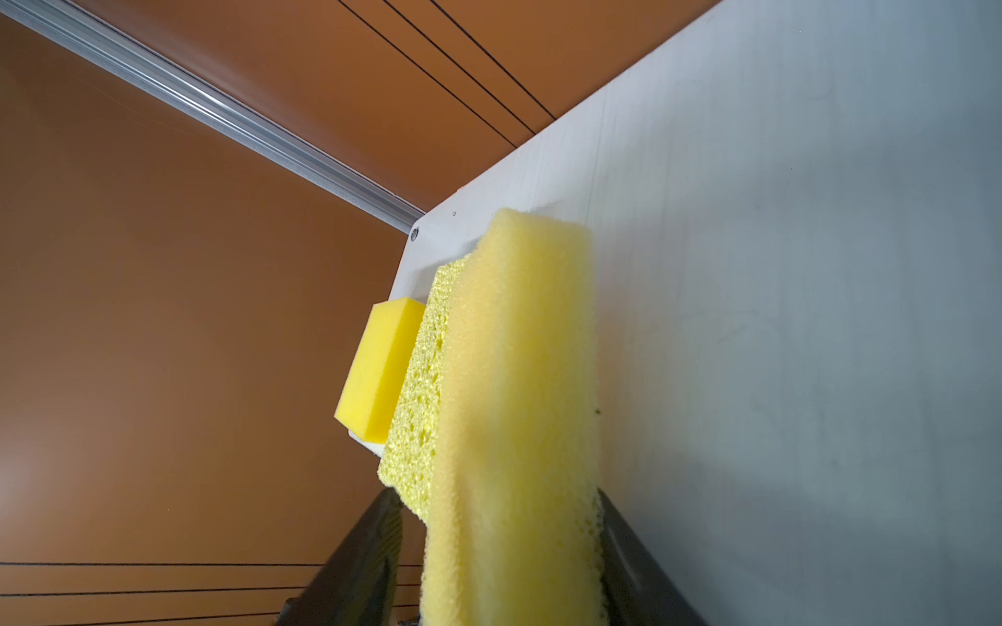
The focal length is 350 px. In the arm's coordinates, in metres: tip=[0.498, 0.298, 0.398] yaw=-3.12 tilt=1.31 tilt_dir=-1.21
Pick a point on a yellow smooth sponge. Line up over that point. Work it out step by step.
Yellow smooth sponge: pixel (370, 394)
Spot straight below the gripper: (485, 504)
Error right in the image ≈ -0.123 m
Error up in the image ≈ 0.078 m
Image right, in the arm's axes = (cos(yaw), sin(yaw)) = (cos(-3.12), sin(-3.12)) = (-1.000, -0.022)
Image up, in the arm's axes = (-sin(yaw), cos(yaw)) = (0.022, -1.000)
Move = error right * image right + error up * image up = -0.123 * (-1.000, -0.022) + 0.078 * (0.022, -1.000) = (0.125, -0.075) m
Target = tip + move = (0.498, 0.298) + (0.125, -0.075) = (0.623, 0.223) m
Length of the move = sqrt(0.125^2 + (-0.075)^2) = 0.146 m
Lined up already (within 0.02 m)? 0.146 >= 0.02, so no
